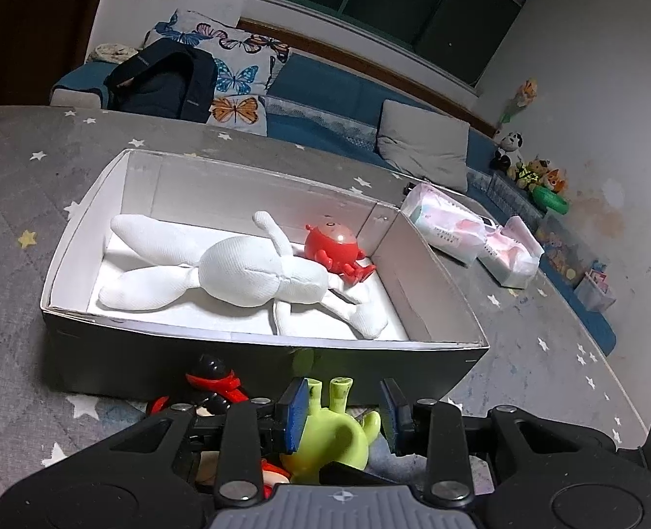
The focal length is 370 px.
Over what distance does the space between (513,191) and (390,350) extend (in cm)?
232.5

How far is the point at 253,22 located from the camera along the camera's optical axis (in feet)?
5.778

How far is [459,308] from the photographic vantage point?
0.925 feet

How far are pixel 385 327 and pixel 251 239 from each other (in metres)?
0.148

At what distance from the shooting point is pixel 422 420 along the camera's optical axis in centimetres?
10.3

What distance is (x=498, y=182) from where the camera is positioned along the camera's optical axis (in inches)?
88.02

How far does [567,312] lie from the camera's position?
1.892 feet

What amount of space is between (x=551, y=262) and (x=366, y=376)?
77.46 inches

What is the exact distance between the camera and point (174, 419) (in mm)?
85

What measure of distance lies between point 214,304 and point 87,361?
0.397ft

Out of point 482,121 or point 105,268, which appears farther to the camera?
point 482,121

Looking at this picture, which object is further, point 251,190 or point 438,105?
point 438,105

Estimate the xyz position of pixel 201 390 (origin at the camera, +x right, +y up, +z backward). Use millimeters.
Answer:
(-57, -55, -149)

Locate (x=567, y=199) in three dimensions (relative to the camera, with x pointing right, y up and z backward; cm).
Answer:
(157.0, 46.4, -197.2)

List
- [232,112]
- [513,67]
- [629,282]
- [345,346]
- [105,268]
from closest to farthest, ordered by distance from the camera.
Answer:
[345,346] < [105,268] < [232,112] < [629,282] < [513,67]

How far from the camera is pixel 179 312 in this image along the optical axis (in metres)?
0.248

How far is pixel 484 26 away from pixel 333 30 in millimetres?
1403

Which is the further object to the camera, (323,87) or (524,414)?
(323,87)

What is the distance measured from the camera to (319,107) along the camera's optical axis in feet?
6.089

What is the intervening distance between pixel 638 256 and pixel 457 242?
1.888m

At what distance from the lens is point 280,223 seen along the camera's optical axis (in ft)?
1.168

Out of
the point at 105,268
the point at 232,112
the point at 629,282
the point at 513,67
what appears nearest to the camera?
the point at 105,268

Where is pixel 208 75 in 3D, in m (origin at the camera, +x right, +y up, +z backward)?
(-0.419, 0.677, -1.118)
